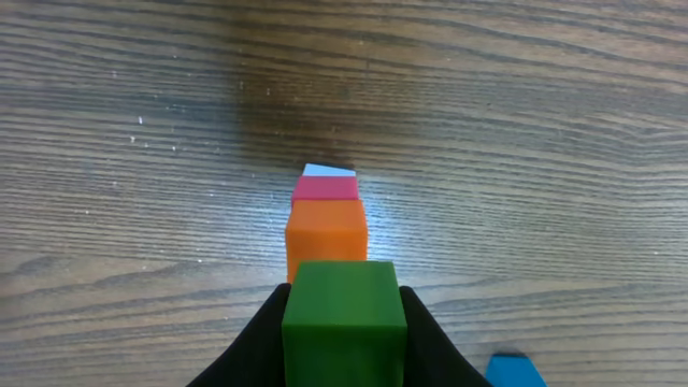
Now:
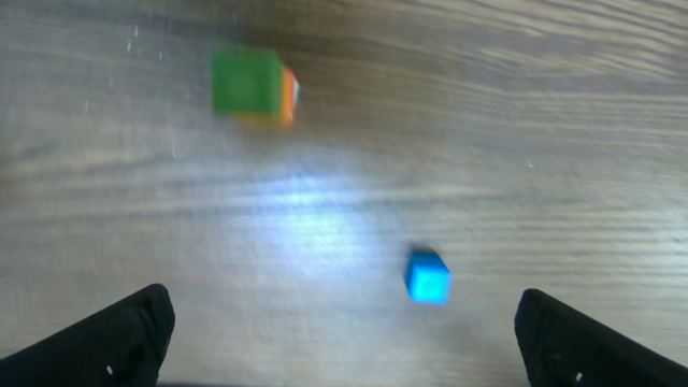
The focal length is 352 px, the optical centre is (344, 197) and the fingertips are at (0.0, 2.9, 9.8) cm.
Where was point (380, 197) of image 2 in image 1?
[456, 296]
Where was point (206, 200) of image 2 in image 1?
[241, 310]
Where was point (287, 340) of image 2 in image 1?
out of view
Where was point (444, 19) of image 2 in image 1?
[553, 79]
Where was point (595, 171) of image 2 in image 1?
out of view
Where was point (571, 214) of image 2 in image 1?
out of view
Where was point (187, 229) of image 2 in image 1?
[221, 339]
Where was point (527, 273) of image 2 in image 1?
[637, 371]
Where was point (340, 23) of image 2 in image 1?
[410, 91]
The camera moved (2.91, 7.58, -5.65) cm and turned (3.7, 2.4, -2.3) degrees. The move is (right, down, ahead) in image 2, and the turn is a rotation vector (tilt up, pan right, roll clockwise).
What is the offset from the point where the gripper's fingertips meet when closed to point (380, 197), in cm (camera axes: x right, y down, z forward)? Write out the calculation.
In image 1: (456, 296)
Lens distortion: small
Corrected for the turn = (456, 296) rotated by (-3.7, -2.4, 2.3) degrees = (438, 324)
Disparity in y = 324 - 197 = 127 px
Pixels from centre = 324 - 197 = 127 px
Depth = (focal length * move down - pixels from centre * move ahead) / disparity = (352 * 7.58 - 127 * (-5.65)) / 127 = (2668.16 - (-717.55)) / 127 = 3385.71 / 127 = 26.7 cm
Right of the camera = (x - centre x) * depth / focal length = (380 - 344) * 26.7 / 352 = 2.7 cm
Down from the camera = (y - centre y) * depth / focal length = (197 - 197) * 26.7 / 352 = 0.0 cm
Offset = (right, down, depth) - fingertips = (2.7, 0.0, 26.7) - (0.0, 2.9, 9.8) = (2.7, -2.9, 16.9) cm
Is that point where the fingertips would close? no
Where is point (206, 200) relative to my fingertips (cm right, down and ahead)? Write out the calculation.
In image 1: (241, 310)
Lens distortion: small
Corrected for the turn = (241, 310) rotated by (-3.7, -2.4, 2.3) degrees = (217, 333)
Disparity in y = 333 - 200 = 133 px
Pixels from centre = 333 - 197 = 136 px
Depth = (focal length * move down - pixels from centre * move ahead) / disparity = (352 * 7.58 - 136 * (-5.65)) / 133 = (2668.16 - (-768.4)) / 133 = 3436.56 / 133 = 25.8 cm
Right of the camera = (x - centre x) * depth / focal length = (206 - 344) * 25.8 / 352 = -10.1 cm
Down from the camera = (y - centre y) * depth / focal length = (200 - 197) * 25.8 / 352 = 0.2 cm
Offset = (right, down, depth) - fingertips = (-10.1, 0.2, 25.8) - (0.0, 2.9, 9.8) = (-10.1, -2.7, 16.0) cm
Is that point where the fingertips would close? no
